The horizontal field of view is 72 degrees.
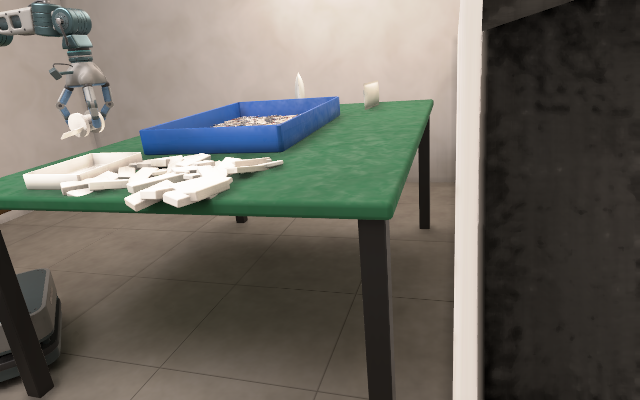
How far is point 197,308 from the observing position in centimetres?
195.4

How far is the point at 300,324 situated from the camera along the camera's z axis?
5.812 ft

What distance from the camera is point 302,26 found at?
10.830 feet

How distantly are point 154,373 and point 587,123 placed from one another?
1.668m

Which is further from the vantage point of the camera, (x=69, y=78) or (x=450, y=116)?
(x=450, y=116)

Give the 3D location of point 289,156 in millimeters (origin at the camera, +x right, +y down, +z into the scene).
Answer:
(-94, -134, 1345)

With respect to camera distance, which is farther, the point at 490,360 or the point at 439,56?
the point at 439,56

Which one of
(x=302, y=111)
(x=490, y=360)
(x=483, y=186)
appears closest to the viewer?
(x=490, y=360)

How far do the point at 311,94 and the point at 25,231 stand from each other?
2.327 m

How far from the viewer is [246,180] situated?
112.2 cm

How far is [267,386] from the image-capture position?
1454mm

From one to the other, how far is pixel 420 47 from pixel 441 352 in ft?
7.486

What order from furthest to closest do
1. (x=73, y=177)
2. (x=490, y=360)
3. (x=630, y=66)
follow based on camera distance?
(x=73, y=177), (x=490, y=360), (x=630, y=66)

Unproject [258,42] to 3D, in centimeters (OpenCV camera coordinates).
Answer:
(-48.4, -123.9, 343.8)

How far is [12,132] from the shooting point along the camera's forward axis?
3424mm

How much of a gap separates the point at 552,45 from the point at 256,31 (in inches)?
134.26

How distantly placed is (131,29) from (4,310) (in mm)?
3003

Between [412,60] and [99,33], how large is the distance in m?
2.709

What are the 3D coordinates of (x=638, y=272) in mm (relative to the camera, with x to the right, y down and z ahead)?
(110, 25, 151)

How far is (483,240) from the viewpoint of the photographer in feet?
3.160

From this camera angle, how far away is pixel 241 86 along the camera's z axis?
11.812 feet

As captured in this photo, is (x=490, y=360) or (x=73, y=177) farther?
(x=73, y=177)

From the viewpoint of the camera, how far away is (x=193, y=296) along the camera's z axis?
2058 mm
